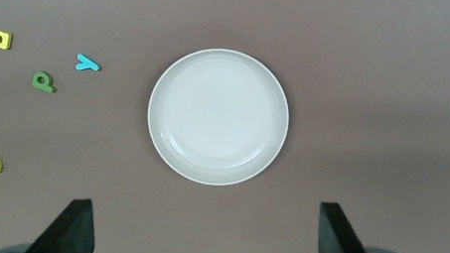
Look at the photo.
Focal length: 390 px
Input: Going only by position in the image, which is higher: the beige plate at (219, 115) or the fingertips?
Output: In the image, the beige plate at (219, 115) appears higher than the fingertips.
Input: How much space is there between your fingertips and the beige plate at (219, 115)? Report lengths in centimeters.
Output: Something like 39.6 centimetres.
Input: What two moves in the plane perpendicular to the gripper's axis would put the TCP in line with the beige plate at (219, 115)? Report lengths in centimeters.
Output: Go 0.9 centimetres left and 5.1 centimetres down.
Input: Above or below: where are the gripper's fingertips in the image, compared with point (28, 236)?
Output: In the image, the gripper's fingertips are above point (28, 236).
